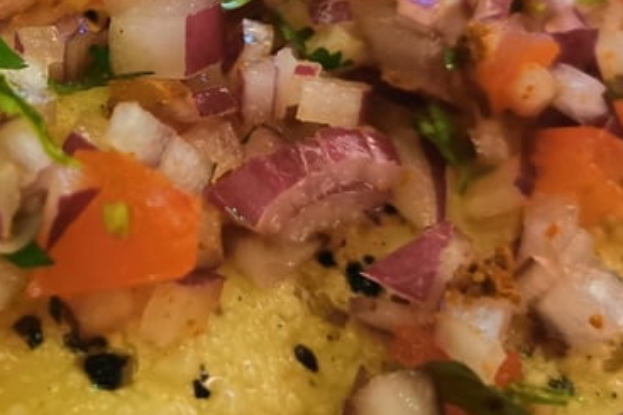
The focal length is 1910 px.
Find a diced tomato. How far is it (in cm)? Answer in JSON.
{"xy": [122, 231], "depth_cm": 18.1}
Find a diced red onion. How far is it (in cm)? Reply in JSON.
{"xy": [305, 180], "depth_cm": 19.4}
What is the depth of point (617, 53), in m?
0.216
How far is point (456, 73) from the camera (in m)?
0.206
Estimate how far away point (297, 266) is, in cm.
19.9
